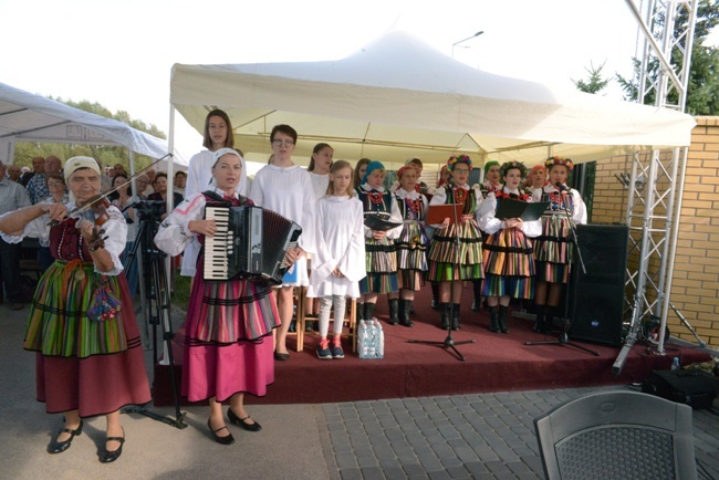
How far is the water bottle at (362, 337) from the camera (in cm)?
404.7
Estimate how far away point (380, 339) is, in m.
4.059
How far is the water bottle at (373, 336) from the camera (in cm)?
405.5
